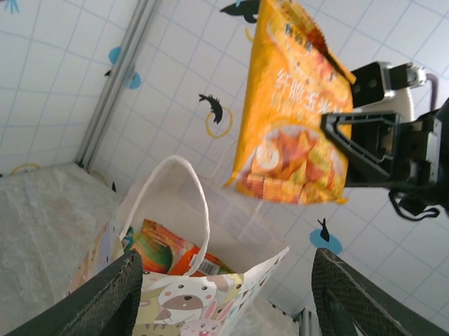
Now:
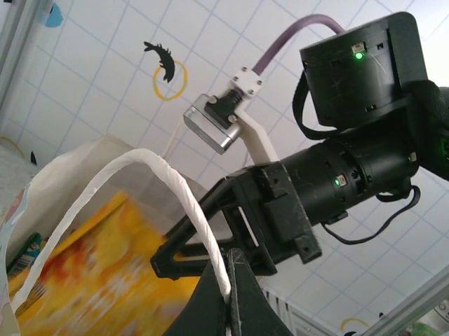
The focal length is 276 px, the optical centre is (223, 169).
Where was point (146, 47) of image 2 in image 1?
[200, 98]
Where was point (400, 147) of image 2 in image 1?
moved
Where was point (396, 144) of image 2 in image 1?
moved
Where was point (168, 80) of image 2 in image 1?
[217, 122]
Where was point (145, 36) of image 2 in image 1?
[200, 90]
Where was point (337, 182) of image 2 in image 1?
hidden
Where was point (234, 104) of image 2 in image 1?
moved
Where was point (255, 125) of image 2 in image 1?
moved
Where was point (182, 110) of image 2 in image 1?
[228, 145]
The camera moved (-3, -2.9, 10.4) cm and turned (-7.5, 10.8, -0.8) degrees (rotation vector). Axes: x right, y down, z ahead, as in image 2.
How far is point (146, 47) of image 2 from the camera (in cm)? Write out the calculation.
Match in image 1: (200, 98)
Lens distortion: small
Corrected for the turn = (200, 98) rotated by (7.5, -10.8, 0.8) degrees = (145, 54)
Shift in y = 54 - 47 = 7 px, too small to triangulate
Depth by eye: about 52.9 cm
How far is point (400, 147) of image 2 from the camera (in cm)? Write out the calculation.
Match in image 1: it moved, so can't triangulate
Depth by eye: about 19.4 cm
